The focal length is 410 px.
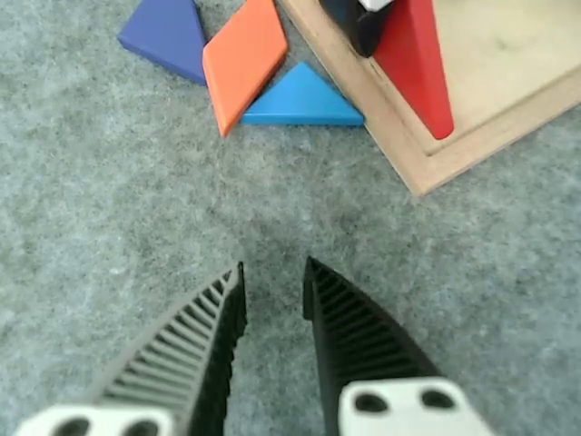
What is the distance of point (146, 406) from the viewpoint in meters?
0.08

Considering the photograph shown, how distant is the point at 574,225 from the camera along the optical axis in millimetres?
149

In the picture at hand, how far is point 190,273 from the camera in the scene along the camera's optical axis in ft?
0.49

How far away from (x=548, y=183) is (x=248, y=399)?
13.4 cm

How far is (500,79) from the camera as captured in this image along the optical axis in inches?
6.34

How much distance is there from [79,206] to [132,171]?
24mm

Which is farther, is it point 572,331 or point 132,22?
point 132,22

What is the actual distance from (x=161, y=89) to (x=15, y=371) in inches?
4.65

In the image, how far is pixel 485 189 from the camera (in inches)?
6.05

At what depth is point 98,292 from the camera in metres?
0.15

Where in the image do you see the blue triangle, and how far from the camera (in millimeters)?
[300, 101], 155 millimeters

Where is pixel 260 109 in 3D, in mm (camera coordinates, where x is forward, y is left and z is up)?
(155, 11, 41)

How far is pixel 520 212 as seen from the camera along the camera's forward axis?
0.496 feet

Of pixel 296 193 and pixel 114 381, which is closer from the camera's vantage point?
pixel 114 381

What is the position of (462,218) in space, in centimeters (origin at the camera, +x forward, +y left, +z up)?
(15.1, -6.4, 0.0)

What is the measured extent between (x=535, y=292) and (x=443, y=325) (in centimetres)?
3.5

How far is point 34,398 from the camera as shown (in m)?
0.14

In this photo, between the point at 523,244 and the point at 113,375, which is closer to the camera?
the point at 113,375
